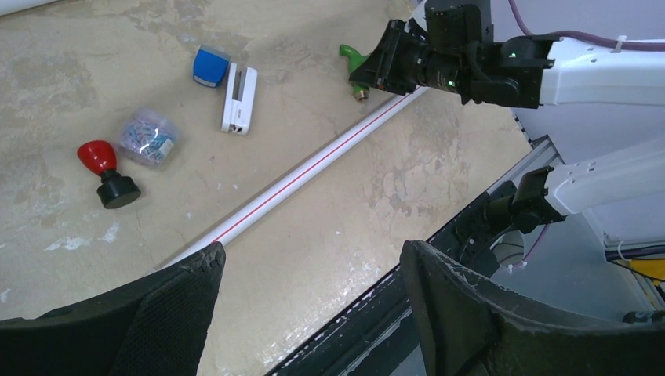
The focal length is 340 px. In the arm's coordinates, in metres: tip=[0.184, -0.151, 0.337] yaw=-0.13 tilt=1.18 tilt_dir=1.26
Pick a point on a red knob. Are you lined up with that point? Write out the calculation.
Red knob: at (96, 153)
Where the gripper would land if lowered vertically: (229, 280)
Gap right in the picture ≈ -0.163 m
Gap up in the picture ≈ 0.135 m
Picture right, in the arm's axes = (cos(yaw), sin(yaw)) = (cos(-0.13), sin(-0.13)) = (0.992, -0.130)
Picture up, in the arm's axes = (-sin(yaw), cos(yaw)) = (0.130, 0.992)
Move = gap right × picture right + gap up × picture up = -0.163 × (0.992, -0.130) + 0.135 × (0.130, 0.992) = (-0.144, 0.155) m
Goal = tip + move = (0.184, -0.151) + (-0.144, 0.155) = (0.040, 0.004) m
Distance to move = √((-0.144)² + 0.155²) = 0.212 m
Lined up (within 0.02 m)? 0.212 ≥ 0.02, so no
